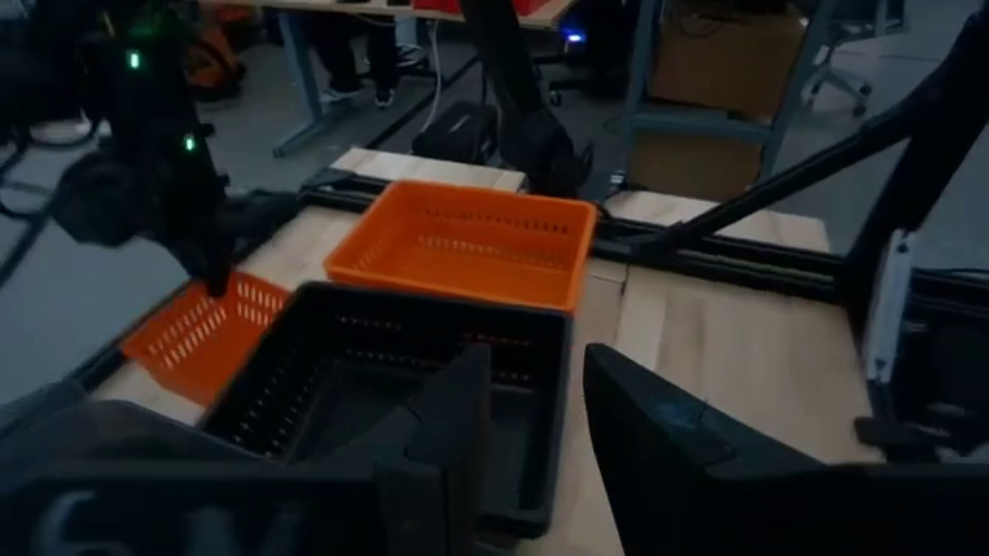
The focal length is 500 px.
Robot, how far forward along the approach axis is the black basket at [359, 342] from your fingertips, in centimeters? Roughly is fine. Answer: 18
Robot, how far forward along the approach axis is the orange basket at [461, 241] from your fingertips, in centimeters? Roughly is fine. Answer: 28
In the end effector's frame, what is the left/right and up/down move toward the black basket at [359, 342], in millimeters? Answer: 95 left, 82 down
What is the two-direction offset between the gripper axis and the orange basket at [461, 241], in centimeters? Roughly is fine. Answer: 4 left, 5 down
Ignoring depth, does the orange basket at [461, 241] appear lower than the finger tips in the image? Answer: no
